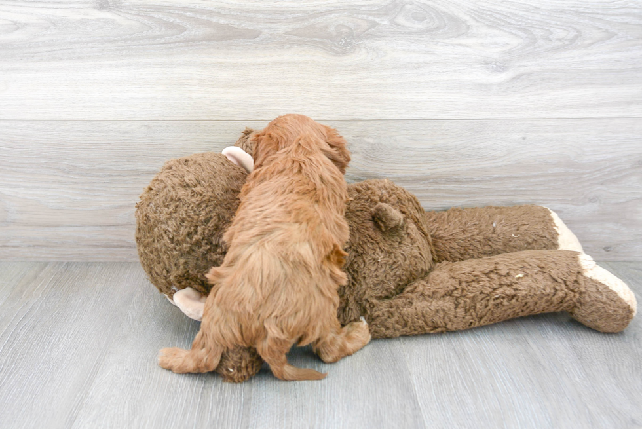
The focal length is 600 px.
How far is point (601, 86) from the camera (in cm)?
89.0
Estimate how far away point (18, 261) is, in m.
1.010
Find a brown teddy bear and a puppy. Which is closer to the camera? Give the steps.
Brown teddy bear: pixel (383, 255), depth ≈ 79.7 cm
Puppy: pixel (282, 258), depth ≈ 66.2 cm
Comparison: 66.2 < 79.7
Closer to the camera: puppy
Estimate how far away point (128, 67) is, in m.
0.872
